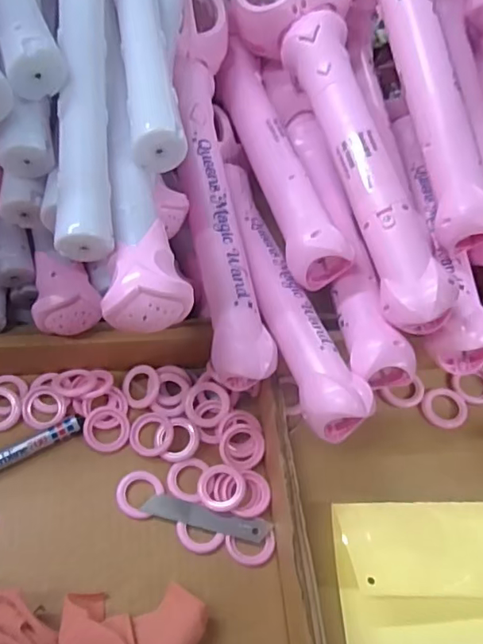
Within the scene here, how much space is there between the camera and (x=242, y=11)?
19.42 inches

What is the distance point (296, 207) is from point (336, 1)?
176mm

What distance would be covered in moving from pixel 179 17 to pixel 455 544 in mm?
447

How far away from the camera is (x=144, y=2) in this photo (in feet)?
1.27

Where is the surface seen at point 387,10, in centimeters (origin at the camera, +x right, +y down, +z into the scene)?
(10.9, -23.8, 49.0)

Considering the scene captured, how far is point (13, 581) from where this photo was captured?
0.35 metres

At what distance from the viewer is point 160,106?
13.64 inches

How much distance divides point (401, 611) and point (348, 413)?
0.15 m

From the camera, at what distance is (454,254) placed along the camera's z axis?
449 mm

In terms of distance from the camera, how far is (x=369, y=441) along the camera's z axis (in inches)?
17.79

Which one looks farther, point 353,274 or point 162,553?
point 353,274

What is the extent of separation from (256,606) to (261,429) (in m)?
0.14

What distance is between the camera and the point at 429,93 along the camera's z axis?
1.529ft

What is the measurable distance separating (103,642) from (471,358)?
0.34 m

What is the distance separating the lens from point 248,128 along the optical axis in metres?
0.49

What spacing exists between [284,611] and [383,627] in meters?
0.07

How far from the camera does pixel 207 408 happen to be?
441mm

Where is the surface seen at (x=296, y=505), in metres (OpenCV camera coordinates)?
(0.037, 0.133, 0.372)

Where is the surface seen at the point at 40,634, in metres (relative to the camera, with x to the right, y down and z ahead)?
(-0.132, 0.208, 0.313)
